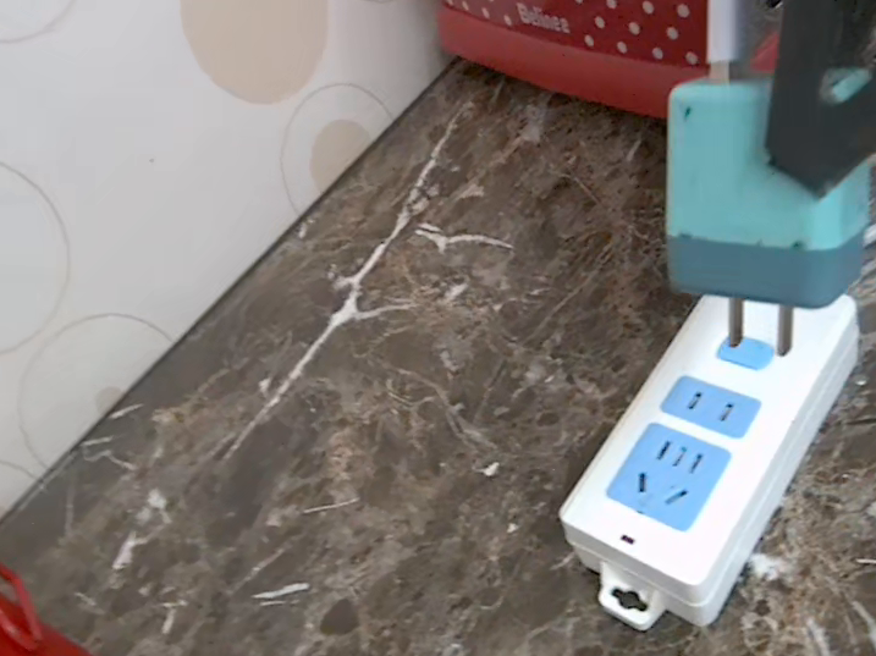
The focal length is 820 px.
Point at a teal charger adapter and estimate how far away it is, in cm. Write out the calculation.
Location: (762, 241)
Edges: (668, 190), (868, 194)
Size in pixels = sqrt((868 - 668)**2 + (194 - 190)**2) = 200 px
Real size ~ 4.3 cm
Distance from the camera = focal length * real size / size in pixels = 820 * 4.3 / 200 = 17.6 cm
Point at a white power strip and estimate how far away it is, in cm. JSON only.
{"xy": [672, 505], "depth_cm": 28.2}
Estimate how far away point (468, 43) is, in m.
0.553
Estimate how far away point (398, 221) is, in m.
0.496
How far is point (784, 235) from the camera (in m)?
0.180
